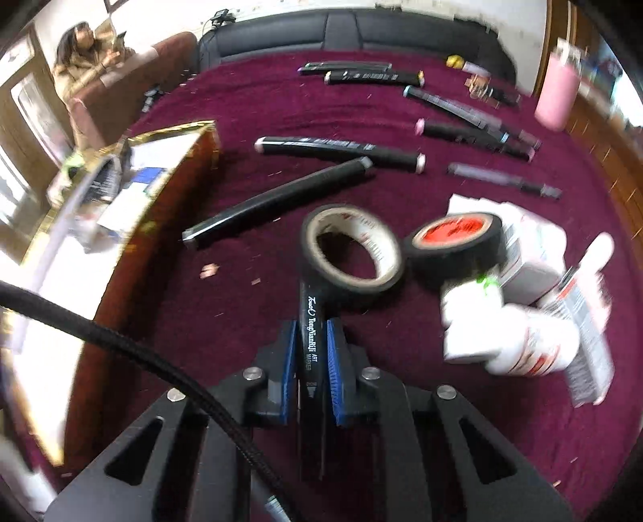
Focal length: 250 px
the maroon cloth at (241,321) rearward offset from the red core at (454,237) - 2.6 cm
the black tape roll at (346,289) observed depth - 11.3 cm
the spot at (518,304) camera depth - 9.9 cm
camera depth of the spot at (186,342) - 13.0 cm
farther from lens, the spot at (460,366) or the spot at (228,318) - the spot at (228,318)
